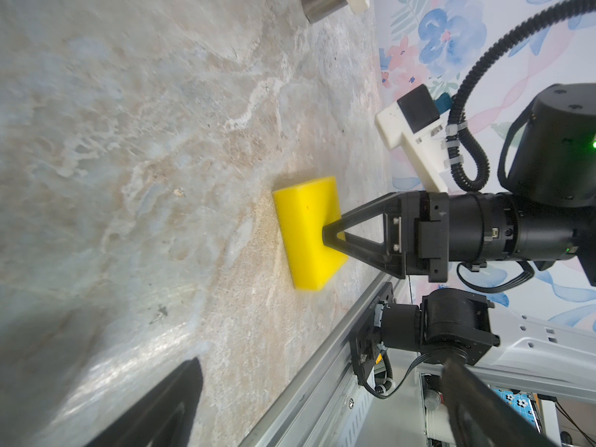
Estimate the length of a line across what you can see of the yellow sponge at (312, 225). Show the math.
Real size ≈ 8.6 cm
Edge pixels: (303, 183), (325, 283)
Size in pixels = √((325 - 303)² + (283 - 183)²) = 102 px
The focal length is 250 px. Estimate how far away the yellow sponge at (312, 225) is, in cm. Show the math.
Depth = focal length × real size / size in pixels = 250 × 8.6 / 102 = 21.1 cm
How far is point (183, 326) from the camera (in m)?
0.136
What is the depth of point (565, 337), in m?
0.300
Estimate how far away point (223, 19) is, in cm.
17.4
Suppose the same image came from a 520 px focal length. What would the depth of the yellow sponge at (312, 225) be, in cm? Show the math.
Depth = focal length × real size / size in pixels = 520 × 8.6 / 102 = 43.8 cm
